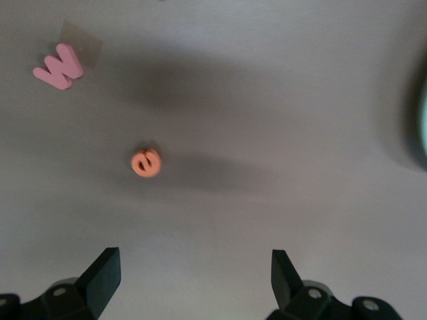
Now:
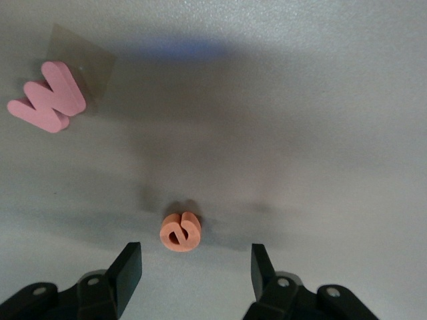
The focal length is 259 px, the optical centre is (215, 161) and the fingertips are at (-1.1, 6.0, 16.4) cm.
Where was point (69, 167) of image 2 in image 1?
[70, 113]
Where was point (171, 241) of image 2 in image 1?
[139, 168]
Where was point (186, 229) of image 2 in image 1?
[150, 160]
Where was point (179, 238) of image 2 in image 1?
[145, 166]
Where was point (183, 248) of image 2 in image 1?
[147, 173]
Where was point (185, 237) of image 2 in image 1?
[149, 165]
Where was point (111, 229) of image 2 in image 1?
[96, 161]
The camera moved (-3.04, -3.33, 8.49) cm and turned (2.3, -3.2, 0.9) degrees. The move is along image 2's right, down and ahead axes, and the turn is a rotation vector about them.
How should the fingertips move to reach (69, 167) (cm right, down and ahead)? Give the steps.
In image 1: (70, 113)
Lens distortion: small
With the camera's turn undone = (70, 113) rotated by (-2.3, 3.2, -0.9) degrees = (89, 127)
Parallax in y = 127 - 167 = -40 px
Pixels from centre = 127 - 161 = -34 px
Depth = (focal length * move down - pixels from centre * move ahead) / parallax = (259 * (-3.33) - (-34) * 8.49) / (-40) = (-862.47 - (-288.66)) / (-40) = -573.81 / (-40) = 14.3 cm
Right of the camera = (x - centre x) * depth / focal length = (69 - 215) * 14.3 / 259 = -8.1 cm
Down from the camera = (y - centre y) * depth / focal length = (167 - 161) * 14.3 / 259 = 0.3 cm
From the fingertips = (right, down, depth) - fingertips = (-8.1, 0.3, 14.3) - (-1.1, 6.0, 16.4) = (-7.0, -5.7, -2.1) cm
Between the fingers? no
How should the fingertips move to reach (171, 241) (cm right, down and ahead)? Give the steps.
In image 1: (139, 168)
Lens distortion: small
With the camera's turn undone = (139, 168) rotated by (-2.3, 3.2, -0.9) degrees = (155, 179)
Parallax in y = 179 - 241 = -62 px
Pixels from centre = 179 - 161 = 18 px
Depth = (focal length * move down - pixels from centre * move ahead) / parallax = (259 * (-3.33) - 18 * 8.49) / (-62) = (-862.47 - 152.82) / (-62) = -1015.29 / (-62) = 16.4 cm
Right of the camera = (x - centre x) * depth / focal length = (171 - 215) * 16.4 / 259 = -2.8 cm
Down from the camera = (y - centre y) * depth / focal length = (241 - 161) * 16.4 / 259 = 5.1 cm
From the fingertips = (right, down, depth) - fingertips = (-2.8, 5.1, 16.4) - (-1.1, 6.0, 16.4) = (-1.7, -0.9, 0.0) cm
Between the fingers? yes
